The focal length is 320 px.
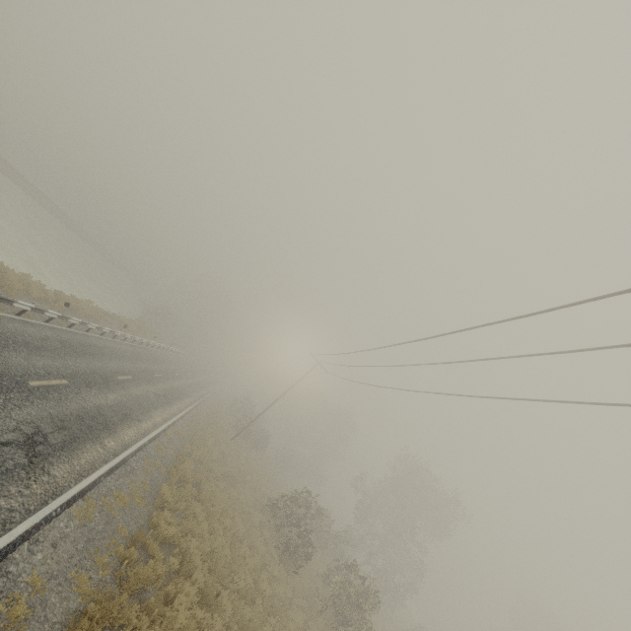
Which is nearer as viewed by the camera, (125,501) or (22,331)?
(125,501)

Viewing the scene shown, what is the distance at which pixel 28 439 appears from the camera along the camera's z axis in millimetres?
8344

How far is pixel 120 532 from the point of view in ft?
29.6

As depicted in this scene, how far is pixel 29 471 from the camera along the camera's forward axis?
301 inches

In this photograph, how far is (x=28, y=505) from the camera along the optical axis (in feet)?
22.9

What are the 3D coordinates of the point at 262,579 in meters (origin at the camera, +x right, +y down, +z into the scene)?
(-2.39, 11.96, 14.30)

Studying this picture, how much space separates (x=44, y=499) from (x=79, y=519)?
111 cm

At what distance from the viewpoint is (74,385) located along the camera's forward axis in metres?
12.5

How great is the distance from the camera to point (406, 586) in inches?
1252

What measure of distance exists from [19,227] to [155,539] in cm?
3135

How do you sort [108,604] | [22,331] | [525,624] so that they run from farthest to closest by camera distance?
[525,624] > [22,331] > [108,604]

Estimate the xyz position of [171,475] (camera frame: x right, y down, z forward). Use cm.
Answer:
(-659, 731, 1439)

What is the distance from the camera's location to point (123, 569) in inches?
321

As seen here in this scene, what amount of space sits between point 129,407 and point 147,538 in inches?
304

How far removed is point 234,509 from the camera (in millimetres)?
18359

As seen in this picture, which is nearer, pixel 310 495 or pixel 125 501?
pixel 125 501

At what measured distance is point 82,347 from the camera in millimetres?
16391

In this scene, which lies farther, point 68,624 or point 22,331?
point 22,331

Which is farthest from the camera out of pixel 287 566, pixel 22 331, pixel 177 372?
pixel 177 372

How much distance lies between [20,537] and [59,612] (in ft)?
5.37

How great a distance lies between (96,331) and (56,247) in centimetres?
2096
